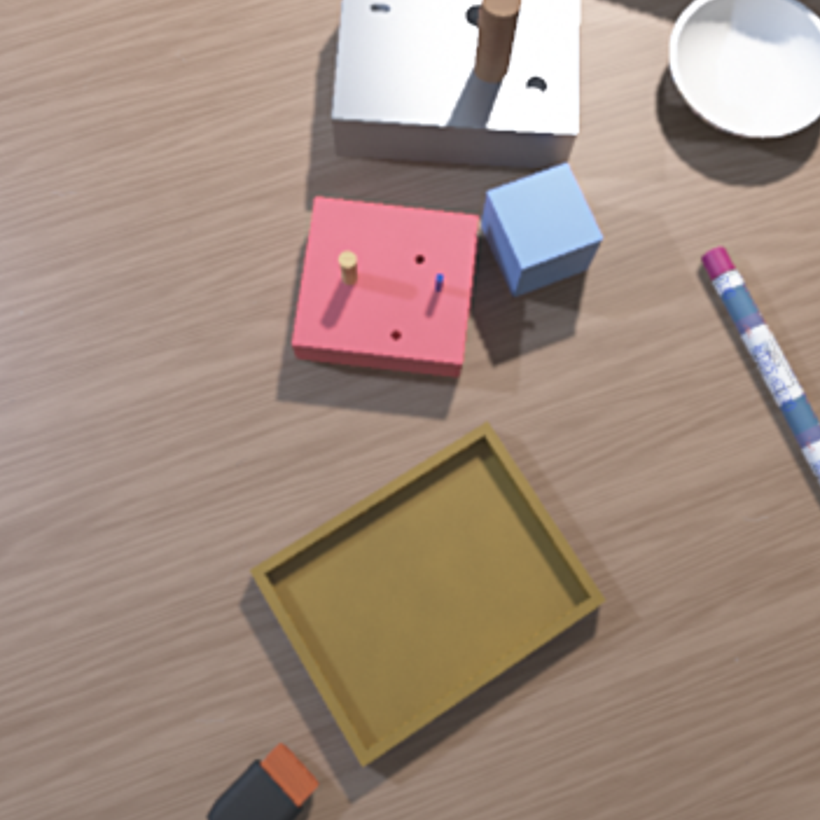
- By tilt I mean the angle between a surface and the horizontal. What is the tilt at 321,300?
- About 0°.
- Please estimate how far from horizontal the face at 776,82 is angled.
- About 3°.
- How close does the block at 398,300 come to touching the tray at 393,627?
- About 1.0 inches.
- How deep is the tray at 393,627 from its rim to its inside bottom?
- About 0.4 inches.
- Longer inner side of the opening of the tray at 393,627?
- About 4.5 inches.
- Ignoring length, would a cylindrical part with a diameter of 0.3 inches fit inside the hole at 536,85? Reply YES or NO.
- YES.
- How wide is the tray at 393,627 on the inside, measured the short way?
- About 3.4 inches.
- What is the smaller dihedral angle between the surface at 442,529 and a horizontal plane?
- About 0°.
